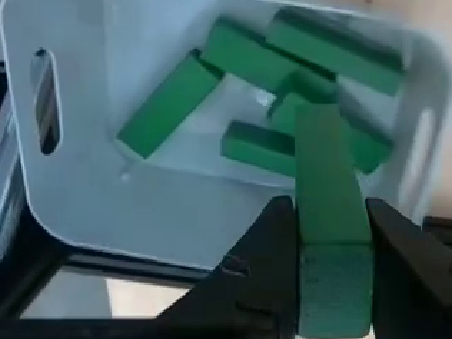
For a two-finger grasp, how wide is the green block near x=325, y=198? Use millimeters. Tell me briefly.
Edge to edge, the green block near x=325, y=198 spans 13 mm.

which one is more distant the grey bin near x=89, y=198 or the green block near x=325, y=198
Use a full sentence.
In this photo, of the grey bin near x=89, y=198 and the green block near x=325, y=198, the more distant one is the grey bin.

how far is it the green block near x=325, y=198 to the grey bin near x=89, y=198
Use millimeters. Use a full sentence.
The direct distance between the green block near x=325, y=198 and the grey bin near x=89, y=198 works out to 211 mm.

